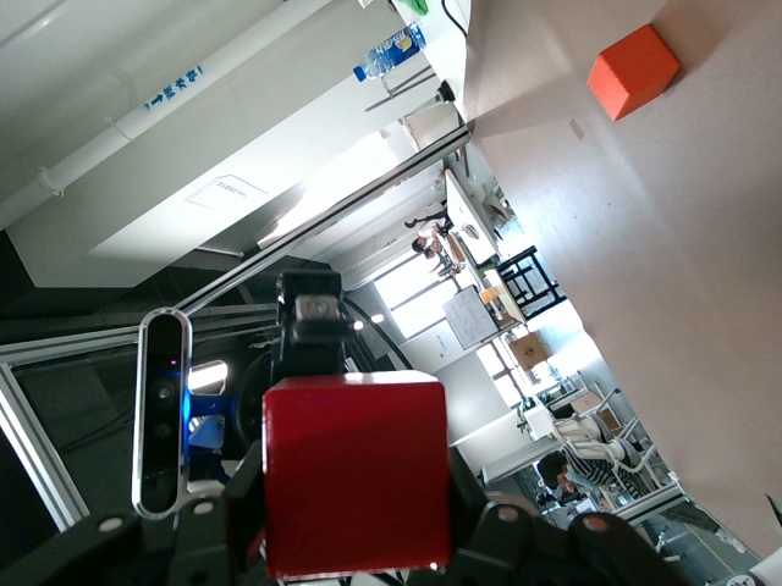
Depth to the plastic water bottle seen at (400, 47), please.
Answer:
about 49.5 in
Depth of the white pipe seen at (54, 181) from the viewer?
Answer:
about 89.5 in
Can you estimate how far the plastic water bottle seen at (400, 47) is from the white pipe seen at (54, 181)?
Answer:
about 76.9 in
